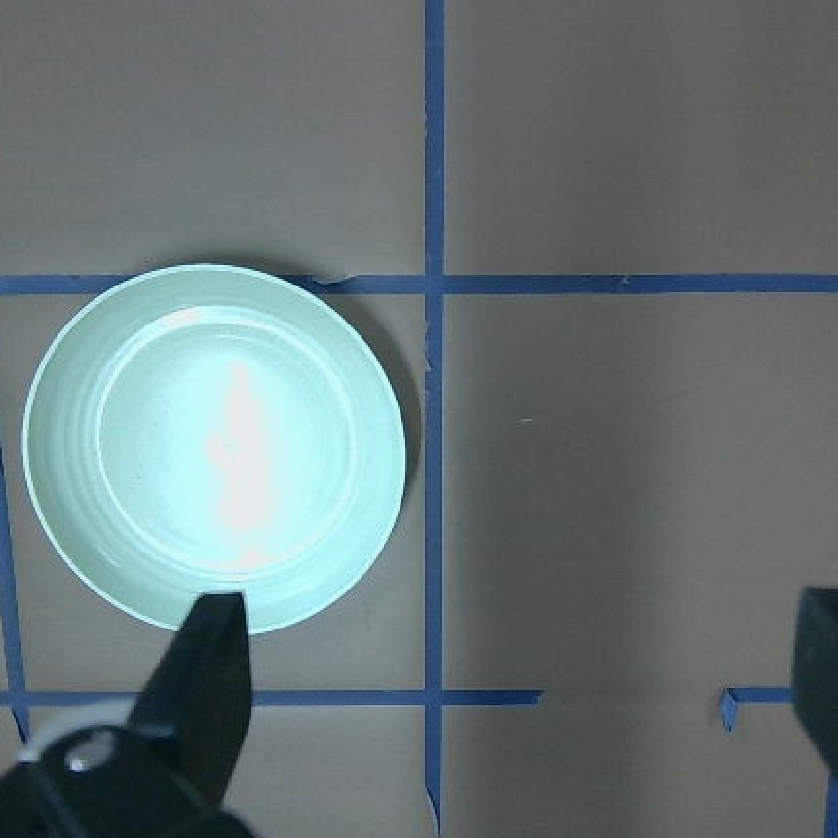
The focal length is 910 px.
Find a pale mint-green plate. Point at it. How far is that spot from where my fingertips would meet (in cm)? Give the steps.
Where the fingertips would meet: pixel (519, 615), depth ≈ 15.9 cm
Pale mint-green plate: pixel (215, 431), depth ≈ 48.1 cm
Ahead = object depth - fingertip depth = 48.1 - 15.9 = 32.2 cm
Right of the fingertips ≈ -13.7 cm
Down from the fingertips ≈ -1.9 cm
Total distance = √(ahead² + right² + down²) = √(32.2² + (-13.7)² + (-1.9)²) = 35.0 cm
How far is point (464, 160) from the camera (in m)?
0.46
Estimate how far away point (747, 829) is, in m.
0.54
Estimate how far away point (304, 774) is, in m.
0.53
